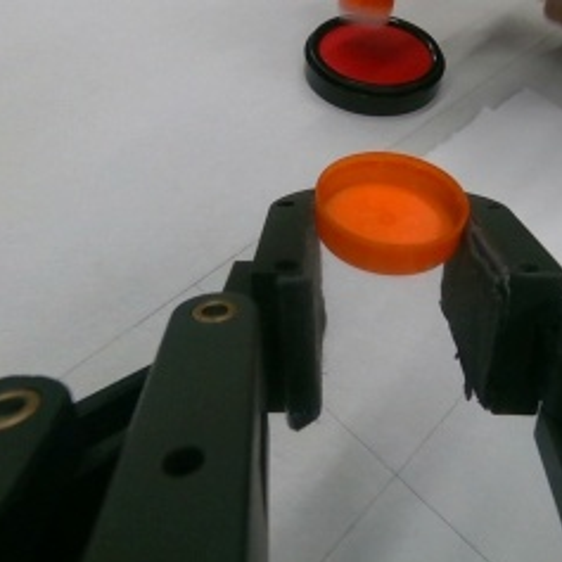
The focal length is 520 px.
Does a 1 centimeter opening suffice to grasp the flat orange cap across its width? (yes/no) No
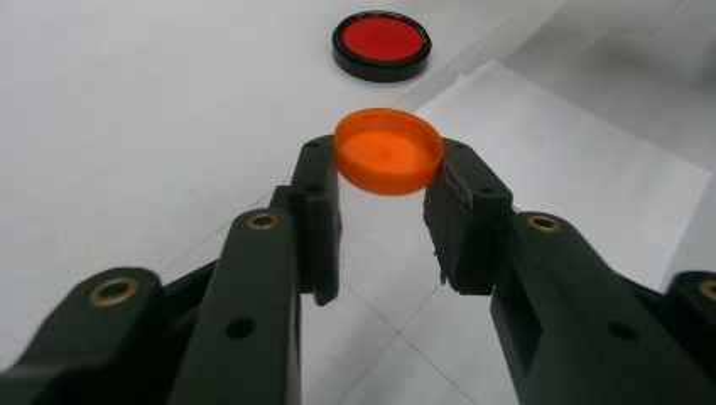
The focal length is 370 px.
Does a 8 centimeters opening suffice to grasp the orange cap across its width? (yes/no) Yes
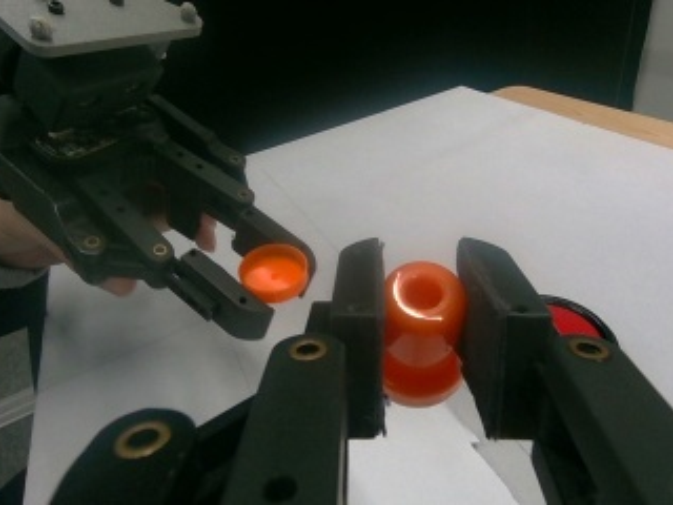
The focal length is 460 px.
Does a 6 centimeters opening suffice to grasp the cap across its width? (yes/no) Yes
